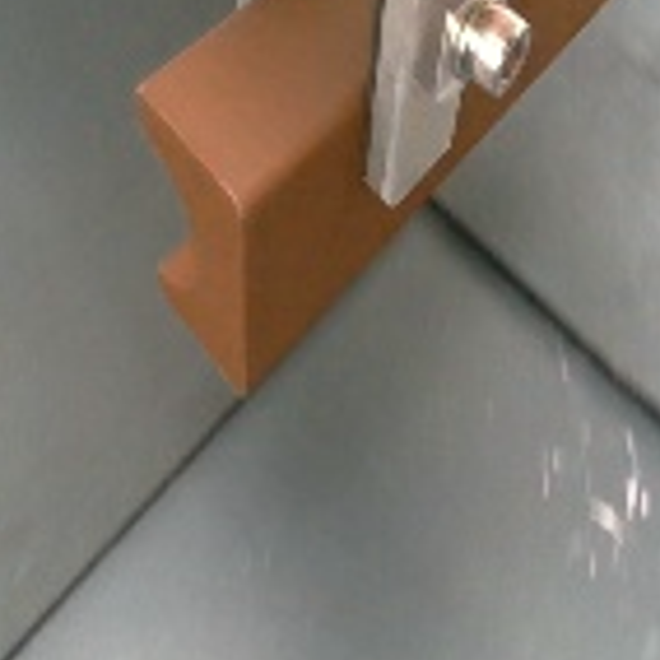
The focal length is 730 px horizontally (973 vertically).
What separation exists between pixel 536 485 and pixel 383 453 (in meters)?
0.062

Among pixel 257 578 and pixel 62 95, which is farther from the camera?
pixel 257 578

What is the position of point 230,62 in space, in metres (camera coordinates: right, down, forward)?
(-0.019, -0.038, 0.133)

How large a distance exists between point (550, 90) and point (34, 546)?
25.2 centimetres

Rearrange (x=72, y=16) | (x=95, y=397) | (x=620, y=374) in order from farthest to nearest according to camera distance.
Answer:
(x=620, y=374)
(x=95, y=397)
(x=72, y=16)

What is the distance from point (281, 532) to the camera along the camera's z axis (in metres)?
0.291

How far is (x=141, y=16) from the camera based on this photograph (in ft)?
0.861

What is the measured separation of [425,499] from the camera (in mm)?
299

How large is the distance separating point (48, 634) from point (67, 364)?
76 millimetres

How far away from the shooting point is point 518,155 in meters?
0.328

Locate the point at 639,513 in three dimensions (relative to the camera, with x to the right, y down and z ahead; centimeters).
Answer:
(12.3, 5.4, 30.1)

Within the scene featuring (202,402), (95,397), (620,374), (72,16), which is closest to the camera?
(72,16)

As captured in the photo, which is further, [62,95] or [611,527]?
[611,527]

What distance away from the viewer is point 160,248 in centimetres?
27.7

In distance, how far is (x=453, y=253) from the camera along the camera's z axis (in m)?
0.346

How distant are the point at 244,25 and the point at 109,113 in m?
0.139

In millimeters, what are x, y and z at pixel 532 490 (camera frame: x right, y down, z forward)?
(81, 48, 303)

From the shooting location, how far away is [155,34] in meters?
0.267

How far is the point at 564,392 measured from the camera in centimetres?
32.1

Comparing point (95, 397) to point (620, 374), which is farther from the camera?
point (620, 374)

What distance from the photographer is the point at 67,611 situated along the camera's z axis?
27.5cm

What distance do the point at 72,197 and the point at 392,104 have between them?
170 mm

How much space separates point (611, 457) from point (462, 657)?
9.0 centimetres
